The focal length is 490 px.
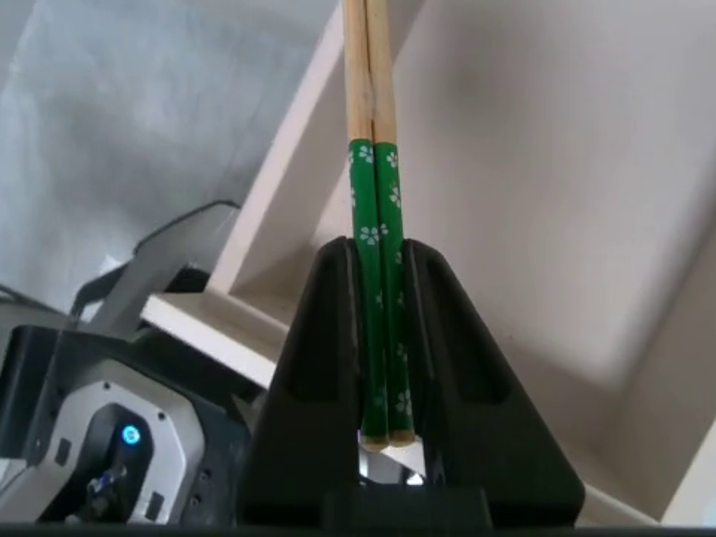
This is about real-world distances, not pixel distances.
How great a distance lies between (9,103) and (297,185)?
0.993 m

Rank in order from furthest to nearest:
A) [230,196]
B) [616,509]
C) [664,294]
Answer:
[230,196], [664,294], [616,509]

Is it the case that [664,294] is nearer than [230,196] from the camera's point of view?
Yes

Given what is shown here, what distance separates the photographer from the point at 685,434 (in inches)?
12.99

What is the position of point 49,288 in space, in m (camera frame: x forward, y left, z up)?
(1.021, 0.661, -0.043)

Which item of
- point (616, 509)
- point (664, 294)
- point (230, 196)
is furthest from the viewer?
point (230, 196)

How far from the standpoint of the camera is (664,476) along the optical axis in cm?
32.8

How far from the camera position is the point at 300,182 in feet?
1.296

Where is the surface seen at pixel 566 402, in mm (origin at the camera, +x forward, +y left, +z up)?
(449, -189, -122)

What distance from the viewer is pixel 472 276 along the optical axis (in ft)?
1.534

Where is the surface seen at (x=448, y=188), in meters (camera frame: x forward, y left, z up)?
(0.479, -0.088, 0.078)

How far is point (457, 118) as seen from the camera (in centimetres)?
48.3

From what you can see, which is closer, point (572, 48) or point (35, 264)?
point (572, 48)

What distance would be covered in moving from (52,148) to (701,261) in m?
1.138

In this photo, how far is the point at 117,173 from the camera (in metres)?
0.978

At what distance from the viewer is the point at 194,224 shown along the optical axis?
0.673 meters

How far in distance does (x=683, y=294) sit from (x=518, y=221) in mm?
150

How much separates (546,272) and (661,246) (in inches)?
3.97

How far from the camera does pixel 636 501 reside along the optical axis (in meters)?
0.342

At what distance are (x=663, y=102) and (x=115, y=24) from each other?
1.010 meters

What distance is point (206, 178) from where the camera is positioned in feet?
3.057

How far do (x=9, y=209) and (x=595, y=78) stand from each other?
113.6 cm

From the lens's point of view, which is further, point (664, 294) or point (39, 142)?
point (39, 142)
